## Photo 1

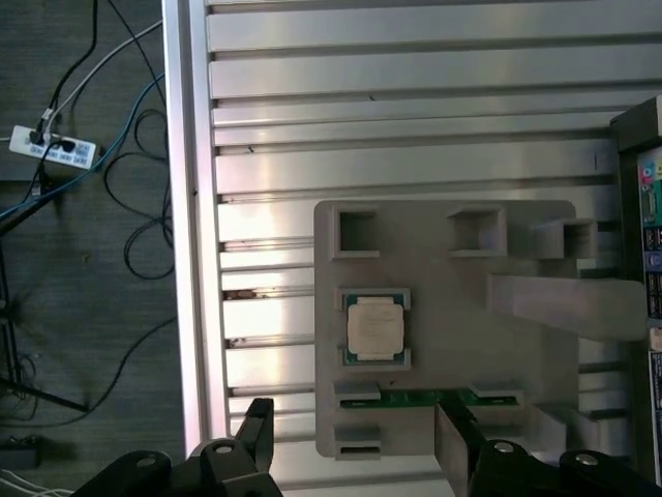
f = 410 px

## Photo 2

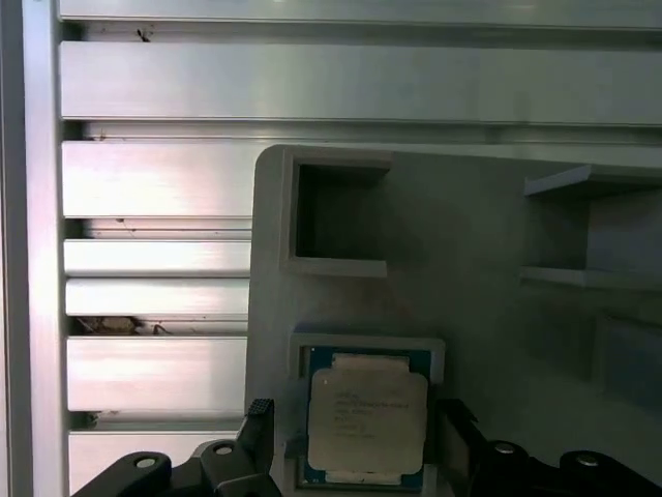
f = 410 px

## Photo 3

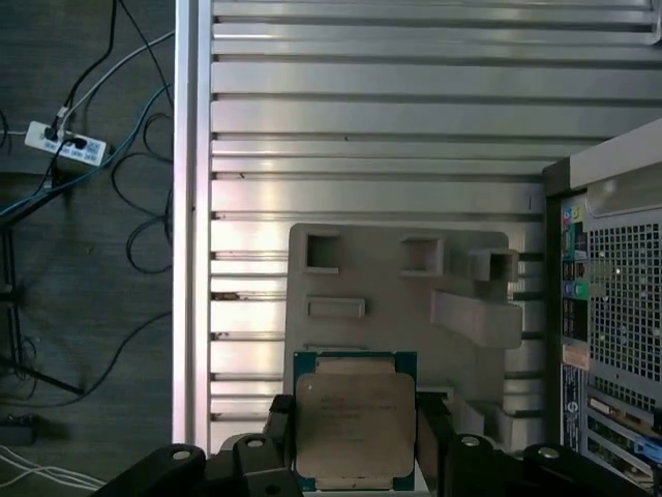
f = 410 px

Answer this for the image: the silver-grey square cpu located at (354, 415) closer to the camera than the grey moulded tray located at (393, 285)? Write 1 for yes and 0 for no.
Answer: 1
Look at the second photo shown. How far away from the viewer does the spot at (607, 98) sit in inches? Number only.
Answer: 6.7
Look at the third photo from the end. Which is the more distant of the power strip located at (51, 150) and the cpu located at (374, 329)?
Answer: power strip
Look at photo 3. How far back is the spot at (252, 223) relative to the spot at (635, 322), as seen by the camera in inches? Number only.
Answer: 4.1
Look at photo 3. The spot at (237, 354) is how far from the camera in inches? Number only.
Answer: 15.9
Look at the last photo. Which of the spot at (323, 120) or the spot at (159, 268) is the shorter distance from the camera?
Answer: spot at (323, 120)
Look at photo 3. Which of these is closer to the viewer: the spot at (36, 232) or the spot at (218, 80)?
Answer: spot at (218, 80)
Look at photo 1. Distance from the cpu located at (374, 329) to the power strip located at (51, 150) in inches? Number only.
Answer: 46.9
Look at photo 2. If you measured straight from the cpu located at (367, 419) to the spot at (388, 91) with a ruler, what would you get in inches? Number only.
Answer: 5.1
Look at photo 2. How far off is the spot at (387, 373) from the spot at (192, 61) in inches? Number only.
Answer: 5.7
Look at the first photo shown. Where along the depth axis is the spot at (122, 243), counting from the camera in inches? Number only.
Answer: 45.2
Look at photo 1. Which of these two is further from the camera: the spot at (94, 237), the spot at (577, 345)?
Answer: spot at (94, 237)
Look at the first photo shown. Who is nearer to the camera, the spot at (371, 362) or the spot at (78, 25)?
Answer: spot at (371, 362)
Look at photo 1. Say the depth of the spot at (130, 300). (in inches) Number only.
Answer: 45.2
